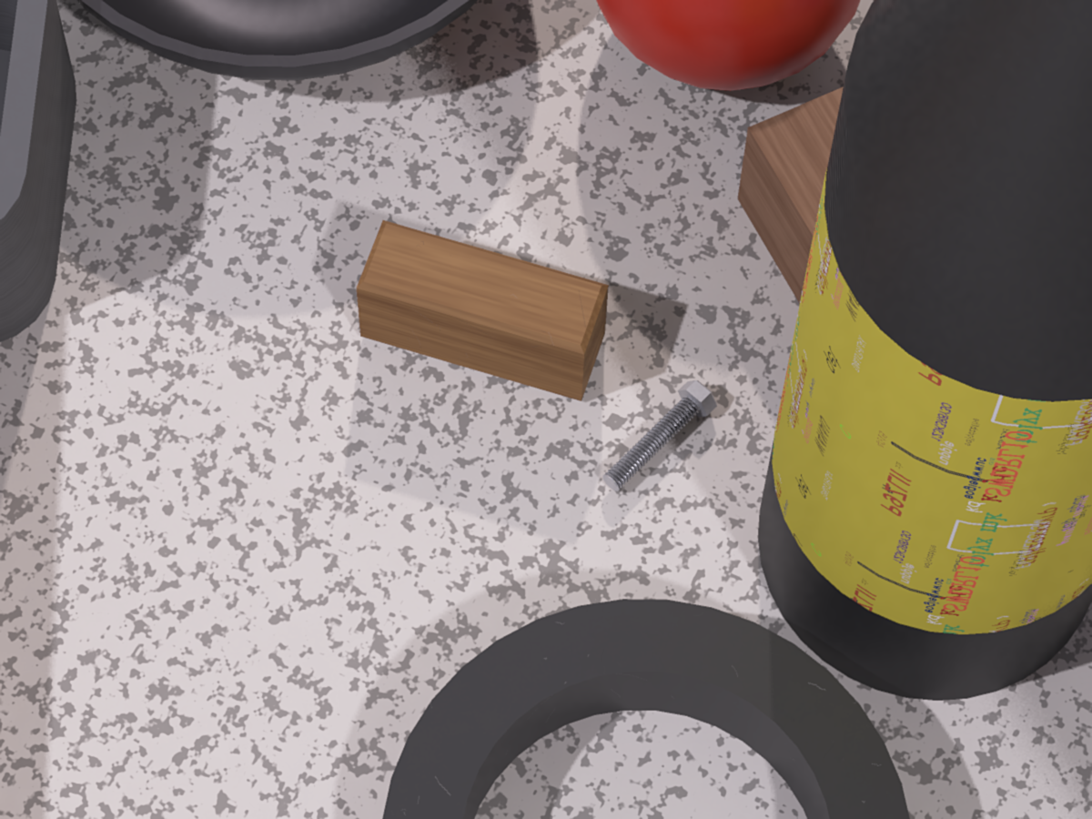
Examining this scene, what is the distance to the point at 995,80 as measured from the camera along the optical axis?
1.536 feet

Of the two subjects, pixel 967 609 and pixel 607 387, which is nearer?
pixel 967 609

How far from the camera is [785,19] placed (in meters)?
0.68

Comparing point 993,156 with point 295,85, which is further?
point 295,85

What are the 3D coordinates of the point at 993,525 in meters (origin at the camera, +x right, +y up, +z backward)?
(0.084, -0.022, -0.569)

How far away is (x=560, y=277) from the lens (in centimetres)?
66.9

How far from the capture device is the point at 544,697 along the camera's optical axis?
62.9cm

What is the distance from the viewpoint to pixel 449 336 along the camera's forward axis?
2.215 feet

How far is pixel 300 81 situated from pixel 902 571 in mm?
209

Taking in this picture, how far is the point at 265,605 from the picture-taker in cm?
66.3

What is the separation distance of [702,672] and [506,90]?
0.536 feet

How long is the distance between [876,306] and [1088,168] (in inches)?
2.41

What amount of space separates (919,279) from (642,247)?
0.674 feet

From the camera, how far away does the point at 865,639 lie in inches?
25.01

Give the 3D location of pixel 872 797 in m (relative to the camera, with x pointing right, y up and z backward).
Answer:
(0.067, -0.080, -0.621)

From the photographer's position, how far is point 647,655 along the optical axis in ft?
2.08

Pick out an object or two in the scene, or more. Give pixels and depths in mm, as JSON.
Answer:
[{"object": "bolt", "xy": [662, 432], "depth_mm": 676}]

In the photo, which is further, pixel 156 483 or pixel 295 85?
pixel 295 85
